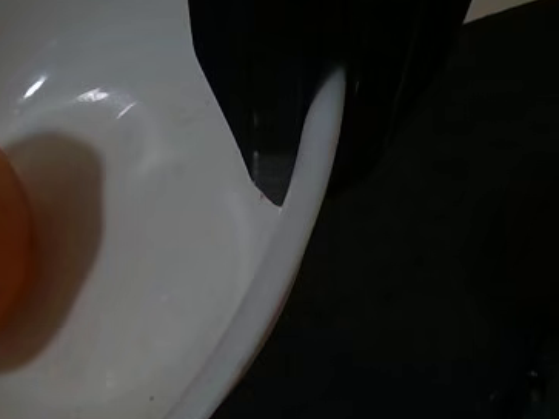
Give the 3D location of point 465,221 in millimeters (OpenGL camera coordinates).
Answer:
(162, -11, -546)

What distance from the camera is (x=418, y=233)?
21.73 inches

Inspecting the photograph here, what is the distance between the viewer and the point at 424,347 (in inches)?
20.37

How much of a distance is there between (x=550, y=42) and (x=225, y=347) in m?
0.594

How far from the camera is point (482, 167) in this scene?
0.560 m

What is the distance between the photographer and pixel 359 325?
0.535 meters

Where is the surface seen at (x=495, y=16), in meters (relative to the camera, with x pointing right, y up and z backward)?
(0.201, 0.179, -0.602)

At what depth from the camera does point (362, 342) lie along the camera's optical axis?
1.737 ft

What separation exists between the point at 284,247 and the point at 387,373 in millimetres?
473

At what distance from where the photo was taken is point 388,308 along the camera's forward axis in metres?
0.535

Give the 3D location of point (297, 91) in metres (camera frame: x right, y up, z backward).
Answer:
(0.002, 0.013, -0.073)

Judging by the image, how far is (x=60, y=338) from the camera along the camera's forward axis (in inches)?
5.37

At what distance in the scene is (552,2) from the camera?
591 mm

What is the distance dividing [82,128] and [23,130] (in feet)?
0.056

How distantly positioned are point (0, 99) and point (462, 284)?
0.440 m

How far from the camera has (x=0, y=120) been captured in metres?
0.164
